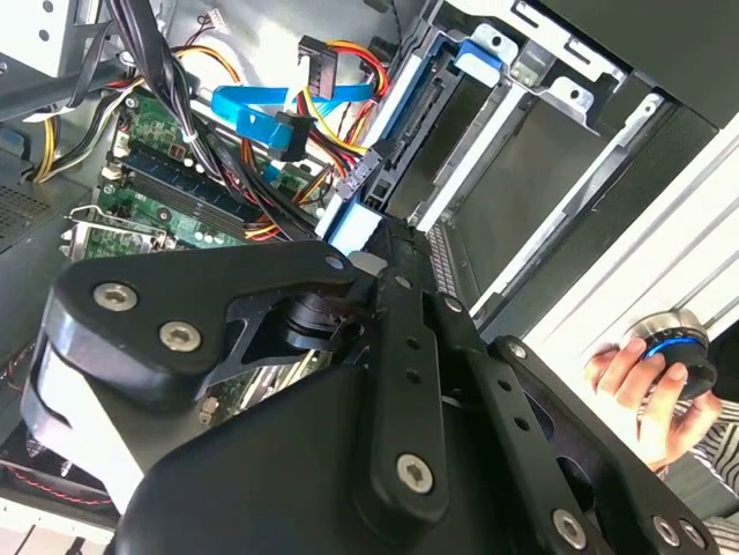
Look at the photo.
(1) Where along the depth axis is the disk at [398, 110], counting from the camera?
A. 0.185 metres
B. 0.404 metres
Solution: A
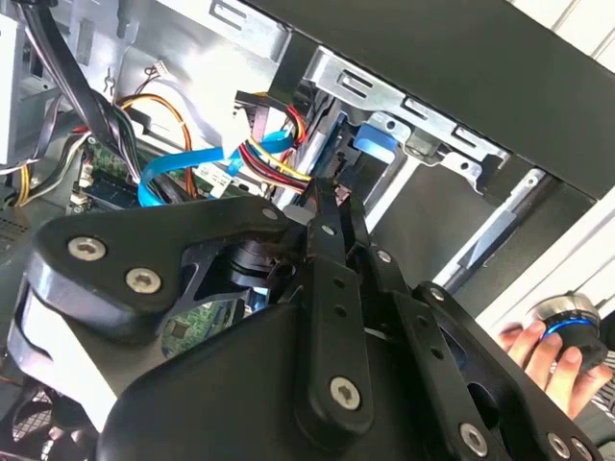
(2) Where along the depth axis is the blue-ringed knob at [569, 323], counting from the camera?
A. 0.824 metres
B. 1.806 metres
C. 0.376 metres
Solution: C
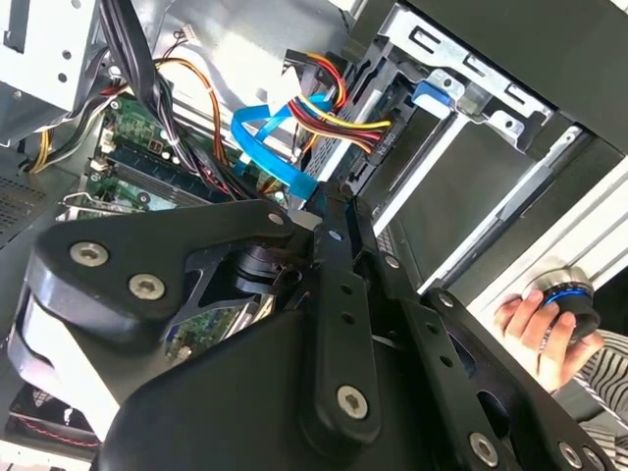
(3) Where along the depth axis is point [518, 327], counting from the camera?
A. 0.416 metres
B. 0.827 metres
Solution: A
